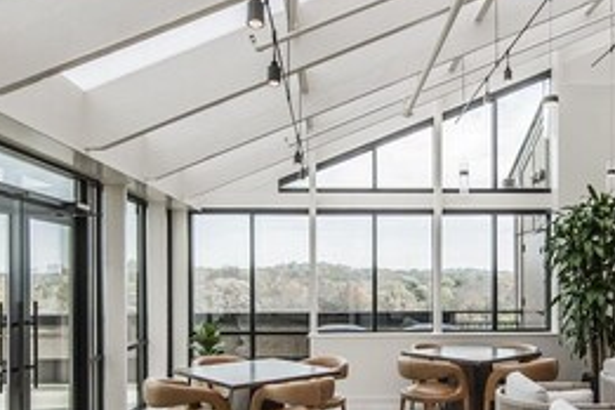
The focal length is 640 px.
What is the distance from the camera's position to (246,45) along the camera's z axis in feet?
15.5

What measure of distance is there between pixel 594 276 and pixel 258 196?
449cm

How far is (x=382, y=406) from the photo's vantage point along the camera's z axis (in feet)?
25.2

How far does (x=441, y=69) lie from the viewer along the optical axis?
25.0 feet

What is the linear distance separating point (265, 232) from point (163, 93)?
14.6 ft

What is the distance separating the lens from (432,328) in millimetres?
8345

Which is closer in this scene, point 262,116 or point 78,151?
point 78,151

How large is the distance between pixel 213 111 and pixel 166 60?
4.83ft

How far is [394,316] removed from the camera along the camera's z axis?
8603mm

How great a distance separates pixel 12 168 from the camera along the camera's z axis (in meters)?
4.69

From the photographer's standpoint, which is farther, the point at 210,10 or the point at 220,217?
the point at 220,217

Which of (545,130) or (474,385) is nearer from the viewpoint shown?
(474,385)

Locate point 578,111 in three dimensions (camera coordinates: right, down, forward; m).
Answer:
(3.48, -1.16, 8.04)

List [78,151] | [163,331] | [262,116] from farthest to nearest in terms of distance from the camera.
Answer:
[163,331], [262,116], [78,151]

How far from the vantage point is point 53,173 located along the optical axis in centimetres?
528

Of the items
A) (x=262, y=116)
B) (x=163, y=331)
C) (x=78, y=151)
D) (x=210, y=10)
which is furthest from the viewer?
(x=163, y=331)

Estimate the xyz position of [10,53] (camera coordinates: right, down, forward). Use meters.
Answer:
(-1.40, -0.70, 3.30)

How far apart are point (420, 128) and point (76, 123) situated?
5558 mm

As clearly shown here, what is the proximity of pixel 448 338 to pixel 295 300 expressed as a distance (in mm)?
2177

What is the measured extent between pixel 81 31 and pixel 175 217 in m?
5.62

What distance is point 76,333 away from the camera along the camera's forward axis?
5653 mm

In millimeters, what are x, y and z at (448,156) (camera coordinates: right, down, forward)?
(1977, -627, 8771)

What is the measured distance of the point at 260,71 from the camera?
4.80m
